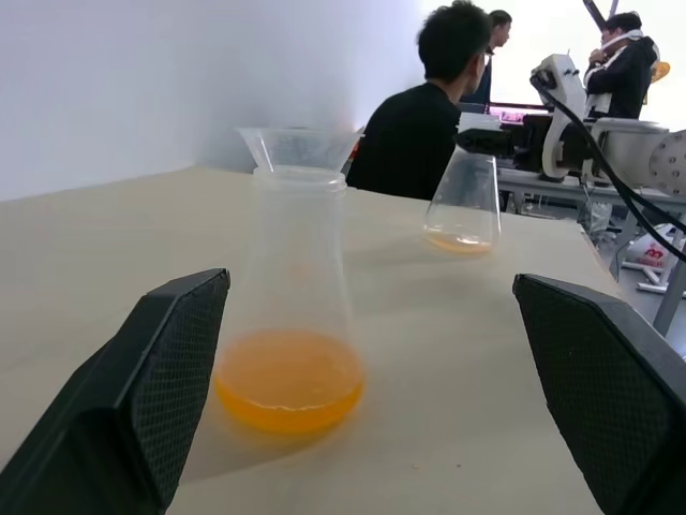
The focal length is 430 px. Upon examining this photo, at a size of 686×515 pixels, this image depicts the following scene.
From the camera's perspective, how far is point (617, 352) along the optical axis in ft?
0.21

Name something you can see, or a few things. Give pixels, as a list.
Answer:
- funnel (298, 148)
- orange liquid (287, 378)

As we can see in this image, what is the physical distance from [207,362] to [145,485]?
0.088ft

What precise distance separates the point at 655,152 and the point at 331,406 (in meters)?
0.34

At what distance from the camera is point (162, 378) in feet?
0.21

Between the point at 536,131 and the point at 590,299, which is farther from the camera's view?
the point at 536,131

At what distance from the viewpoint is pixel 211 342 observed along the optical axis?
89mm

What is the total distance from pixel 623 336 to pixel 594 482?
0.084ft

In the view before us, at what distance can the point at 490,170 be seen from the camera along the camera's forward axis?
431 mm

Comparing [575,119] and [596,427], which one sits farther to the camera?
[575,119]

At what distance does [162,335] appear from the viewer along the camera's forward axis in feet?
0.21

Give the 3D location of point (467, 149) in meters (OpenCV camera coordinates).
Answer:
(0.126, -0.110, 0.424)

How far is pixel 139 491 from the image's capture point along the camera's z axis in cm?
6.2

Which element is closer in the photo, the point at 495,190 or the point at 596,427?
the point at 596,427

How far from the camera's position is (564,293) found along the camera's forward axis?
82 millimetres

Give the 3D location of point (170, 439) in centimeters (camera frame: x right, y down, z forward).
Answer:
(-2.8, 2.9, 6.7)

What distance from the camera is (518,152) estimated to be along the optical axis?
414 mm

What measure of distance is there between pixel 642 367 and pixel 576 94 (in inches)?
15.81
